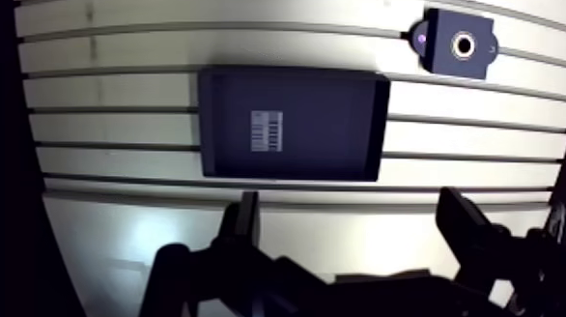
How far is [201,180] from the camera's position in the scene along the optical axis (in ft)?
1.541

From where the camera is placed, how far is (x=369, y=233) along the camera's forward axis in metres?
0.499

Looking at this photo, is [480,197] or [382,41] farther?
[480,197]

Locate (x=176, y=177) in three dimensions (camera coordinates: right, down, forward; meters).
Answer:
(-0.139, 0.025, 0.469)

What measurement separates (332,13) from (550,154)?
389 mm

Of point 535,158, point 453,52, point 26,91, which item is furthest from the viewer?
point 535,158

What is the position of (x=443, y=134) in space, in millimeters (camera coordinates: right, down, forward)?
(206, -30, 444)

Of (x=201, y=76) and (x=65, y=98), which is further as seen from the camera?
(x=65, y=98)

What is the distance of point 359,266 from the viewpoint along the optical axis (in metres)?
0.525

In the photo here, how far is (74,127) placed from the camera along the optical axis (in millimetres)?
437

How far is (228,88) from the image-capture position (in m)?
0.412

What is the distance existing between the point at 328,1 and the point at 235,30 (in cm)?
10.8

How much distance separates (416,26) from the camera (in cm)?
38.0

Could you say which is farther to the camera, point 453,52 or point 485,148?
point 485,148

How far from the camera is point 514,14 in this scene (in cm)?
37.9

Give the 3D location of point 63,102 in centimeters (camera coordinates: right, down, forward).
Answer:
(-28.9, -7.2, 42.2)

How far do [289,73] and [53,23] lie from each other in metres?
0.304

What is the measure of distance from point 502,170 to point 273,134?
332 millimetres

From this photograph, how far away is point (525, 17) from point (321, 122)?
0.309 meters

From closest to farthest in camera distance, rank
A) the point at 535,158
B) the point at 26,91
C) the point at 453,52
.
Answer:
1. the point at 453,52
2. the point at 26,91
3. the point at 535,158

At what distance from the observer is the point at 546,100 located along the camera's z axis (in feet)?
1.378

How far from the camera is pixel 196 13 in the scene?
14.97 inches

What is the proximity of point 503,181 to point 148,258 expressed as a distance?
1.769ft
